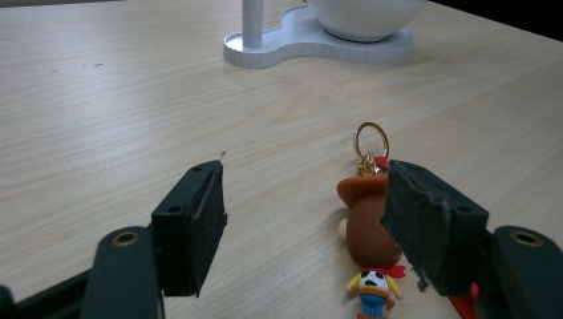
Say the depth of the spot at pixel (395, 174). Report lengths in cm.
9.2cm
how far away is the spot at pixel (458, 172) from the camera in this shot
Report lengths in cm.
19.7cm
Which sits in front relative to the camera, the spot at pixel (472, 192) or the spot at pixel (401, 218)?
the spot at pixel (401, 218)
